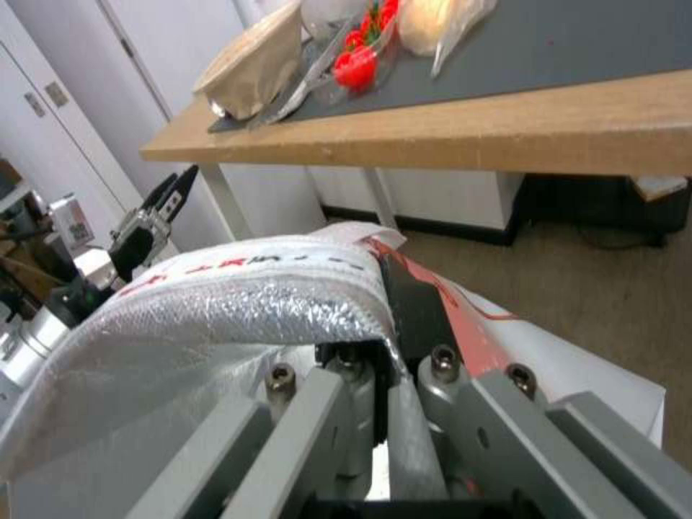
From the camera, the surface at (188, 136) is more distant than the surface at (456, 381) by 55 centimeters.
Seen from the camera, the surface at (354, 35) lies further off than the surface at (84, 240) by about 5 centimeters.
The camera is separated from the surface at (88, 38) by 102 centimeters.
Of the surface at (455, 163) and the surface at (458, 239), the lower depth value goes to the surface at (455, 163).
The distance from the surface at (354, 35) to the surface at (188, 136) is 38 centimeters.
